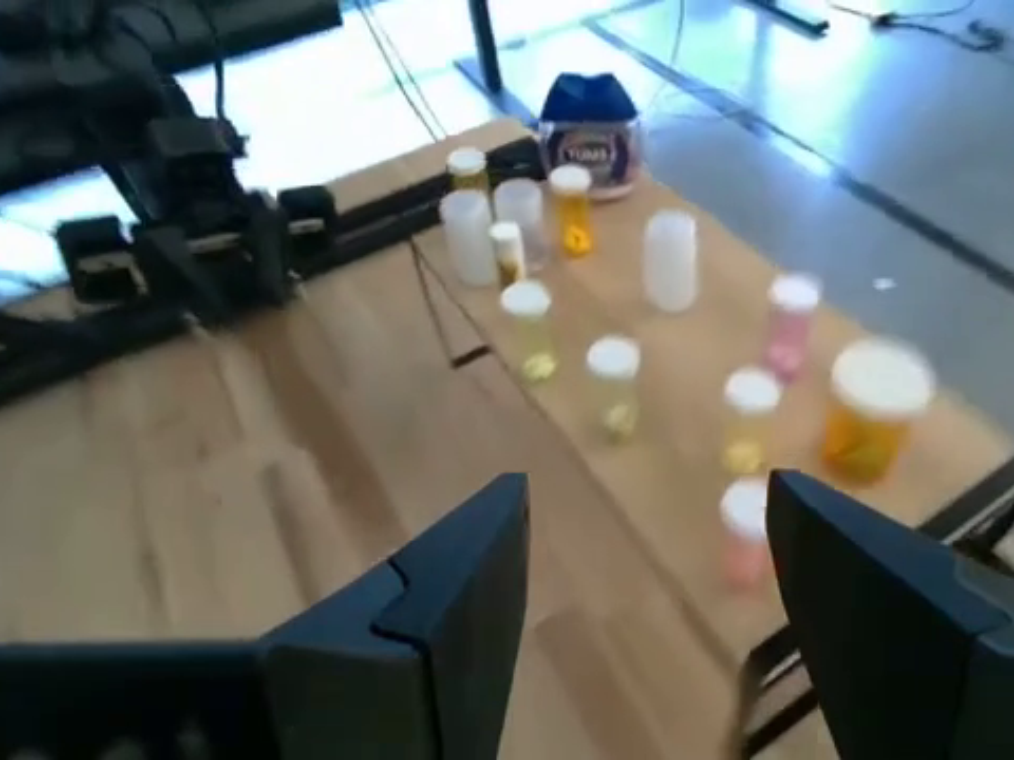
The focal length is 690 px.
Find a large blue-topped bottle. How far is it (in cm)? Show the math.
Position in the image: (588, 119)
Endpoints: (541, 137), (639, 137)
Apparent size = 639 − 541 = 98 px
Physical size ≈ 7.1 cm
Distance from the camera = focal length × physical size ÷ apparent size = 690 × 7.1 ÷ 98 = 50.0 cm
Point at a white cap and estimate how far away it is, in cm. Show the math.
Position in the image: (884, 381)
Endpoints: (831, 378), (934, 378)
Apparent size = 934 − 831 = 103 px
Physical size ≈ 4.6 cm
Distance from the camera = focal length × physical size ÷ apparent size = 690 × 4.6 ÷ 103 = 30.8 cm
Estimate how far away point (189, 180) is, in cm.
47.9
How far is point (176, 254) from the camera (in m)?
0.47
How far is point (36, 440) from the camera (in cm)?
62.3
